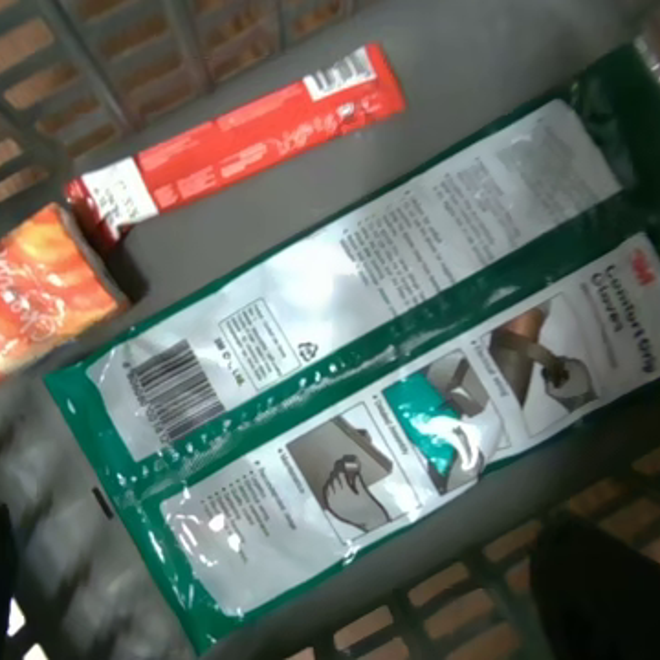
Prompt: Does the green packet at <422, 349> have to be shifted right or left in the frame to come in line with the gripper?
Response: left

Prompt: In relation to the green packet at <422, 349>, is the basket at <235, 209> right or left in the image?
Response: left

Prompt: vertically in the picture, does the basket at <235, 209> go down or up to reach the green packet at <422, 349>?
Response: down

